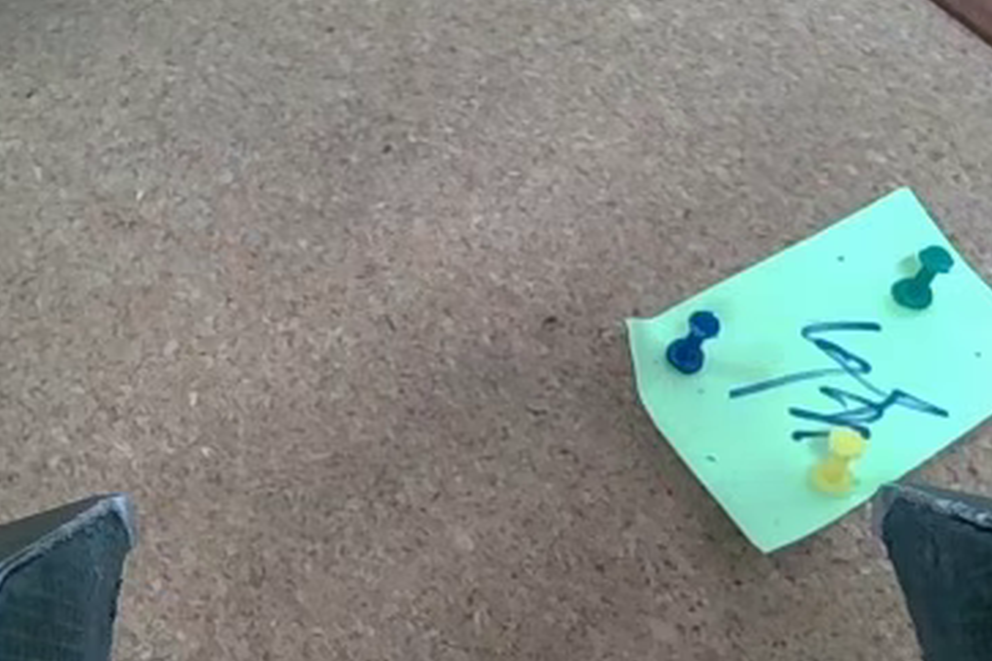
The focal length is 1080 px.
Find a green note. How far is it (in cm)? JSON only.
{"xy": [813, 353], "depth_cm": 21.2}
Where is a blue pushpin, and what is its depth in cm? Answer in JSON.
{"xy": [687, 350], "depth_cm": 21.2}
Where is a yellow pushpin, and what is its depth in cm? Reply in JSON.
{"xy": [832, 476], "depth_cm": 19.9}
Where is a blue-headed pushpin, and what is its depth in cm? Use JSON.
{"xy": [911, 290], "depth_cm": 21.6}
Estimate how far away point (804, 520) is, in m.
0.195
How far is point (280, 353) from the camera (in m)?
0.219
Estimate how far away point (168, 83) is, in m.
0.255
